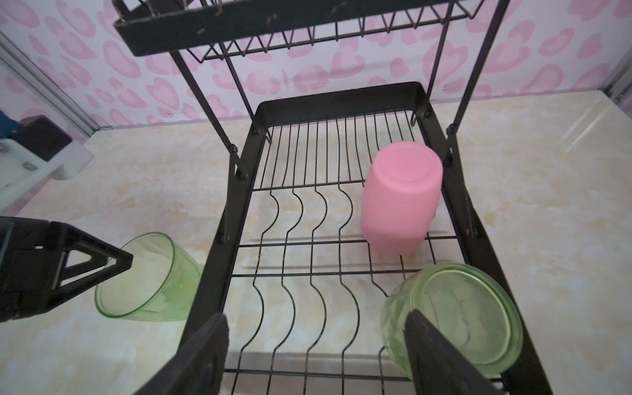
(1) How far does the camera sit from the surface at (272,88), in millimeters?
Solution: 487 millimeters
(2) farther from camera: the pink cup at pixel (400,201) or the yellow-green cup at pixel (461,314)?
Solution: The pink cup
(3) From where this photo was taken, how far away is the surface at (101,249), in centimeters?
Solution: 21.2 centimeters
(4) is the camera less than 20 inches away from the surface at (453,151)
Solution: Yep
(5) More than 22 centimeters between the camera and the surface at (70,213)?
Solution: Yep
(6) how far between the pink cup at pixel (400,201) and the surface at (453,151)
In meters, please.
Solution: 0.111 meters
